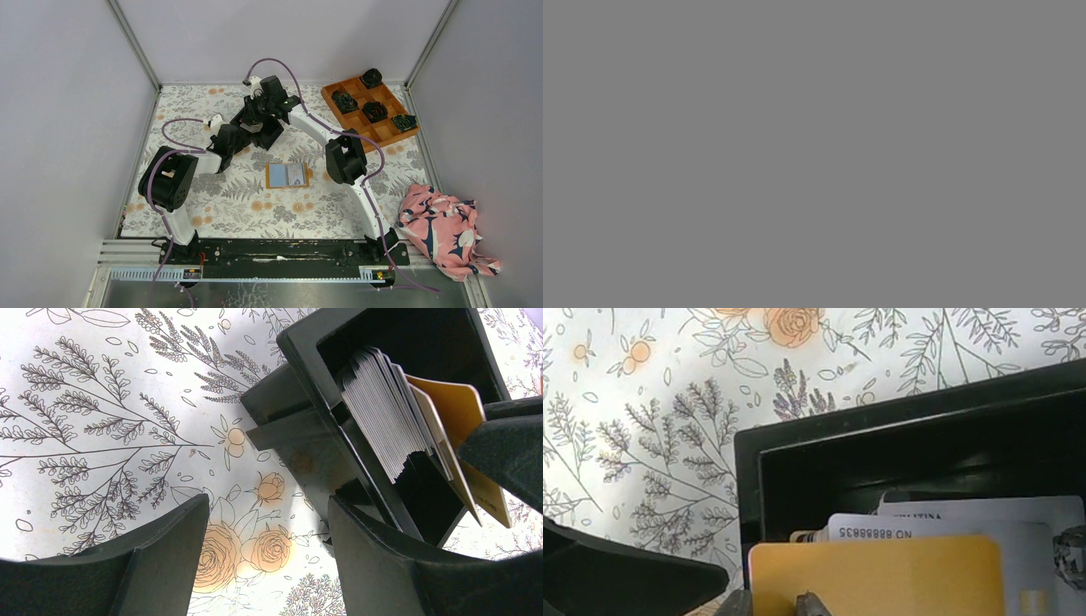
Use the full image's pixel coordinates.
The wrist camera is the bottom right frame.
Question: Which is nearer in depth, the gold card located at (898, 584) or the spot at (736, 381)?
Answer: gold card located at (898, 584)

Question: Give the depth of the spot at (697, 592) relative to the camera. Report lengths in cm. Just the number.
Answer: 25.2

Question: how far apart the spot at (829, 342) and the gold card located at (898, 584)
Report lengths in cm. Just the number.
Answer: 14.4

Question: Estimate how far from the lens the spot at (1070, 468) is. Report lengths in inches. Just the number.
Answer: 8.0

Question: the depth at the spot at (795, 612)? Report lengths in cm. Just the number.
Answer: 14.5

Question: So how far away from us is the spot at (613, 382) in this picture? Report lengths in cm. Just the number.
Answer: 31.2

